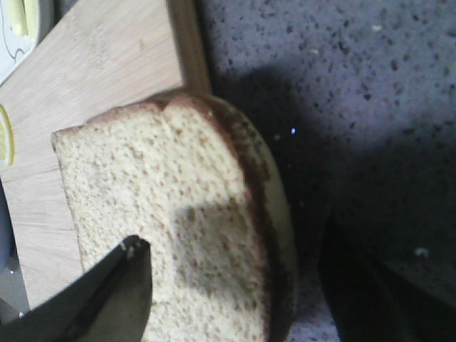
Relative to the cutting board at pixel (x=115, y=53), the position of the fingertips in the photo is lower.
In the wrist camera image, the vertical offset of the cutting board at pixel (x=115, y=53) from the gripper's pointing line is 0.060 m up.
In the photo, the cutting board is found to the left of the gripper.
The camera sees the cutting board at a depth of 0.177 m.
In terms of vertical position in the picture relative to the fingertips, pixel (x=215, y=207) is further up.
